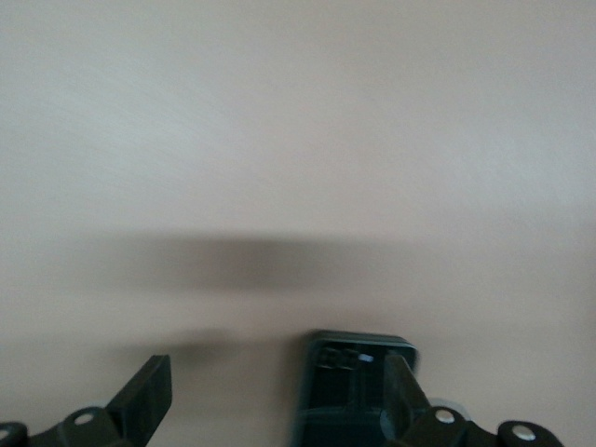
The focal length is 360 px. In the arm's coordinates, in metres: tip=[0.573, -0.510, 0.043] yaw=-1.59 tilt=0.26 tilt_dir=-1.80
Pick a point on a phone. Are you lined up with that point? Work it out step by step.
Phone: pixel (340, 413)
Spot straight below the gripper: (261, 321)
Error right in the picture ≈ 0.039 m
Error up in the picture ≈ -0.050 m
Picture right, in the arm's axes = (cos(yaw), sin(yaw)) = (cos(-1.59), sin(-1.59)) = (-0.019, -1.000)
Picture up, in the arm's axes = (-sin(yaw), cos(yaw)) = (1.000, -0.019)
Move = error right * picture right + error up * picture up = 0.039 * (-0.019, -1.000) + (-0.050) * (1.000, -0.019) = (-0.051, -0.038) m
Target = tip + move = (0.573, -0.510) + (-0.051, -0.038) = (0.522, -0.548) m
Length of the move = sqrt((-0.051)^2 + (-0.038)^2) = 0.064 m
Lined up (within 0.02 m)? 0.064 >= 0.02, so no
